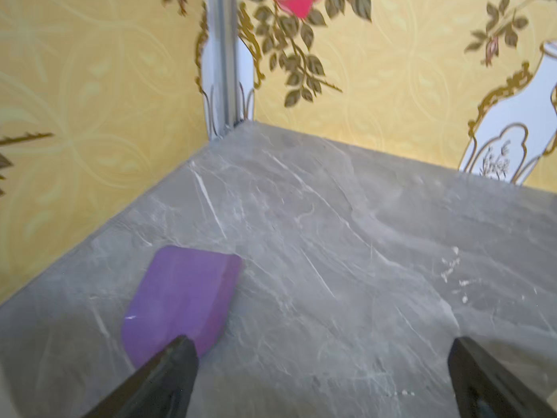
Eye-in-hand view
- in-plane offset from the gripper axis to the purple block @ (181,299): left by 0.108 meters / down by 0.074 meters
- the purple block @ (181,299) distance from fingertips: 0.161 meters
